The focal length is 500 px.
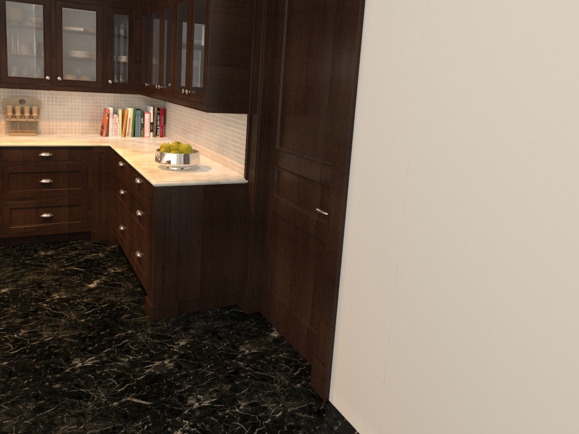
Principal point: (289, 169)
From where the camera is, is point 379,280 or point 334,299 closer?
point 379,280

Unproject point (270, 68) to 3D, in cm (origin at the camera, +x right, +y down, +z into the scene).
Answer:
(-12, -64, 312)

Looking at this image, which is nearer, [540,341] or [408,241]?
[540,341]

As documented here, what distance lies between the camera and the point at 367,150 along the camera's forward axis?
7.18 feet

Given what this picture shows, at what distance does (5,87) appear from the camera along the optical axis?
4.30 m

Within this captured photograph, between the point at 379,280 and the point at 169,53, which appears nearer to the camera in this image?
the point at 379,280

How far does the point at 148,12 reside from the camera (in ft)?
14.6

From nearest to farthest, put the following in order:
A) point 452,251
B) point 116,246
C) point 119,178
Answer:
1. point 452,251
2. point 119,178
3. point 116,246

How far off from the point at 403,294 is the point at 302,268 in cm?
99

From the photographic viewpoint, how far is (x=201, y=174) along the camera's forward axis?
335 centimetres

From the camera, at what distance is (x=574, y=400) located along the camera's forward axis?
54.6 inches

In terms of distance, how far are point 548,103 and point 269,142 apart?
198 cm

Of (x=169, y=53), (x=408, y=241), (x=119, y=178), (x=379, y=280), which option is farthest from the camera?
(x=119, y=178)

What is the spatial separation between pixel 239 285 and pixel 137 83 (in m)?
2.40

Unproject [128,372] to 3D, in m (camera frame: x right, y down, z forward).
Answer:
(-0.85, 1.07, 2.64)

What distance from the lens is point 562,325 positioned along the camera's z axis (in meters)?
1.41

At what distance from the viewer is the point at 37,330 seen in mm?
2982

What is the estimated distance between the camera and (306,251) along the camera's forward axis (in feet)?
9.39

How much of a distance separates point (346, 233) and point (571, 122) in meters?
1.18

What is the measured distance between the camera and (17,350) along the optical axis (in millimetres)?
2763

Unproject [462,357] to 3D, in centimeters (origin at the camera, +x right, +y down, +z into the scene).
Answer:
(60, 65, 174)

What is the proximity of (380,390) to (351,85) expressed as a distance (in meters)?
1.34

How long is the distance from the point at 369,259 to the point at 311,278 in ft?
2.28
